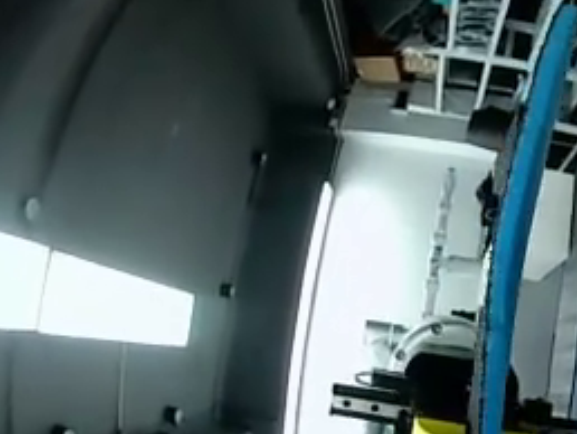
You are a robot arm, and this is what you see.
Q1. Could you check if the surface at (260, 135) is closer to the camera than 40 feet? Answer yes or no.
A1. yes

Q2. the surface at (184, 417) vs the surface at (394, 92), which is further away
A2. the surface at (394, 92)

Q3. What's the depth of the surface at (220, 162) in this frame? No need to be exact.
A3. 15 feet

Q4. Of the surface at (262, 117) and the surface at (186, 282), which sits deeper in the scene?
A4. the surface at (262, 117)

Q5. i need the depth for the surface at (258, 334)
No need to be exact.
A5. 16 feet

